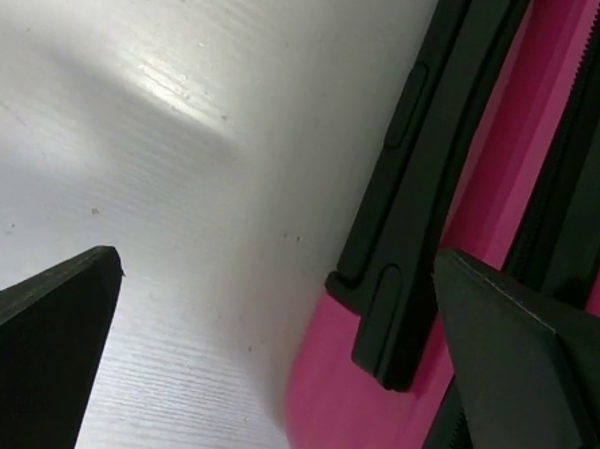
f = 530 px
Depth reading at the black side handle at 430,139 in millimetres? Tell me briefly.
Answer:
About 204 millimetres.
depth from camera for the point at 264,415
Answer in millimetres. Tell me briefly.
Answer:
Maybe 271 millimetres.
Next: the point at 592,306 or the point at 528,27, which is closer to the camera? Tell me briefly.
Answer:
That would be the point at 592,306.
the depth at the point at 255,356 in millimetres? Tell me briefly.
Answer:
258 millimetres.
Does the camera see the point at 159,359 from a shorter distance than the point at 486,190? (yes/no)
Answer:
no
